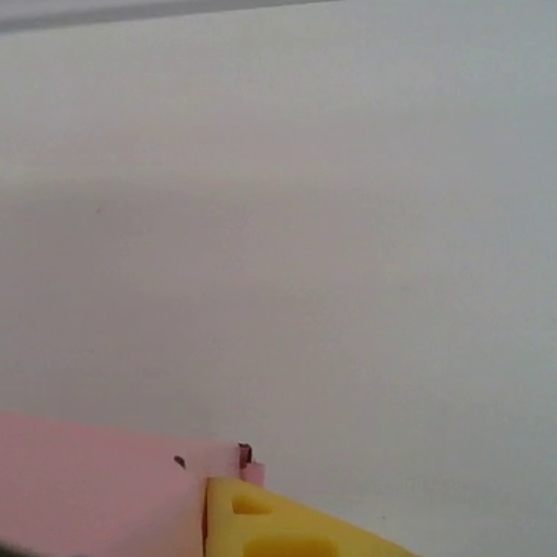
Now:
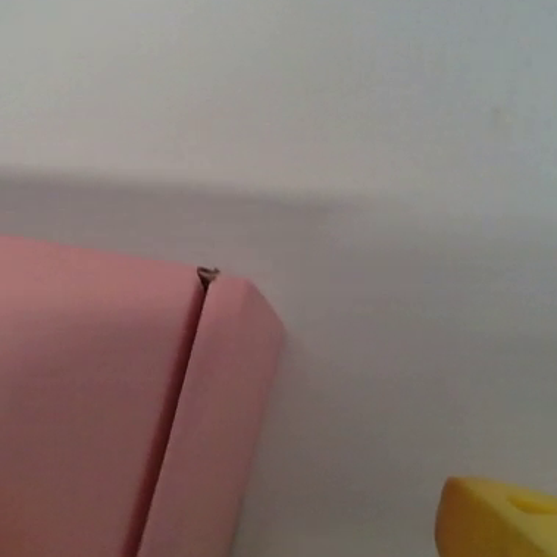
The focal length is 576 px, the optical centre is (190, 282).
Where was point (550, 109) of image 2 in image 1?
[408, 523]
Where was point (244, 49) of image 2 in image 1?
[232, 453]
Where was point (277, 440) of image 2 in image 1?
out of view
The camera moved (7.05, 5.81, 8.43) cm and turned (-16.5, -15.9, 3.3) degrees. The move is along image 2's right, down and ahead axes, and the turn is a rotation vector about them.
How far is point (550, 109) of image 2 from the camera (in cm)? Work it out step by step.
Match in image 1: (408, 523)
Lens distortion: small
With the camera's turn undone = (408, 523) rotated by (16.5, 15.9, -3.3) degrees = (602, 348)
Shift in y = 348 - 109 = 239 px
Pixels from centre = 348 - 282 = 66 px
Depth = (focal length * move down - pixels from centre * move ahead) / shift = (576 * 5.81 - 66 * 8.43) / 239 = (3346.56 - 556.38) / 239 = 2790.18 / 239 = 11.7 cm
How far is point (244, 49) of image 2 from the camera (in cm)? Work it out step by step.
Match in image 1: (232, 453)
Lens distortion: small
With the camera's turn undone = (232, 453) rotated by (16.5, 15.9, -3.3) degrees = (401, 279)
Shift in y = 279 - 49 = 230 px
Pixels from centre = 279 - 282 = -3 px
Depth = (focal length * move down - pixels from centre * move ahead) / shift = (576 * 5.81 - (-3) * 8.43) / 230 = (3346.56 - (-25.29)) / 230 = 3371.85 / 230 = 14.7 cm
